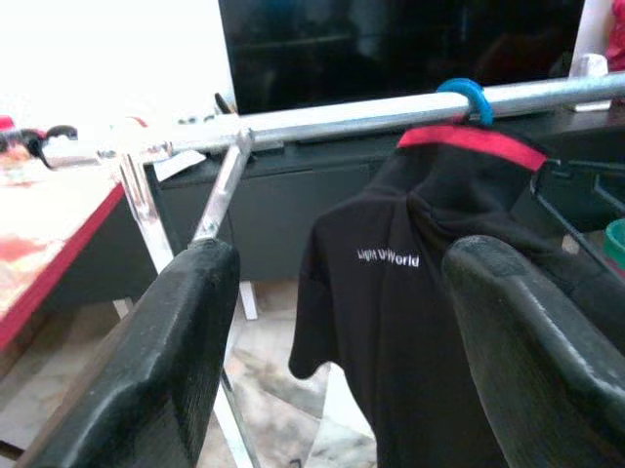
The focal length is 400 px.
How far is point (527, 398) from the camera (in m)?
0.066
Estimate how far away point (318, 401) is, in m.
1.049
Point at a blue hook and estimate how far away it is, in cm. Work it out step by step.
Location: (465, 87)
Edges: (448, 80), (493, 113)
Size in pixels = √((493 - 448)² + (113 - 80)²) = 56 px
Real size ≈ 4.2 cm
Distance from the camera = focal length × real size / size in pixels = 400 × 4.2 / 56 = 30.0 cm
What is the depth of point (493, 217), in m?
0.316
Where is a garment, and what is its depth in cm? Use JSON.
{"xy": [376, 316], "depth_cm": 46.7}
